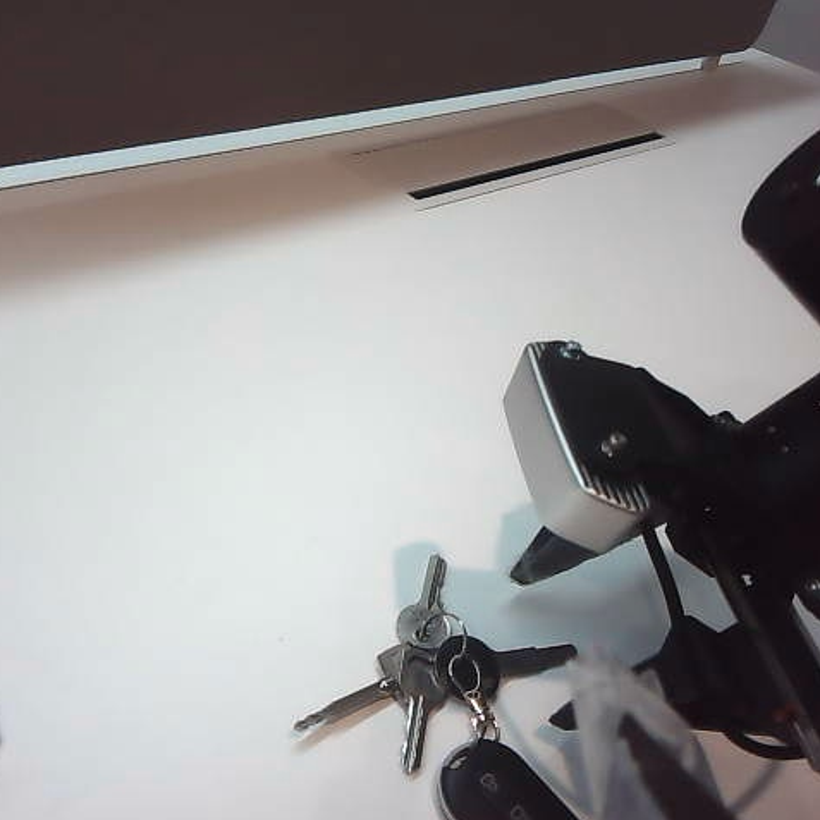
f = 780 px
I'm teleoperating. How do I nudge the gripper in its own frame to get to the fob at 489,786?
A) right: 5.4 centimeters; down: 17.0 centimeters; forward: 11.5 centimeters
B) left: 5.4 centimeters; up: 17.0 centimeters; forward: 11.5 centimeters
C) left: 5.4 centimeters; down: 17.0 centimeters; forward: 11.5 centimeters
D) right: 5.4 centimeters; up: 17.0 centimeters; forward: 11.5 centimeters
A
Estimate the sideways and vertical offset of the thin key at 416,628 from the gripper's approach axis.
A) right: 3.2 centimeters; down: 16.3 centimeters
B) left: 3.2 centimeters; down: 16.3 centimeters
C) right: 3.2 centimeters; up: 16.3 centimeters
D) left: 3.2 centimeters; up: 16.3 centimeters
A
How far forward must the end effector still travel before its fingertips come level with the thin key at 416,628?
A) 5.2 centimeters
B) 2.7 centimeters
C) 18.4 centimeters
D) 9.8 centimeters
C
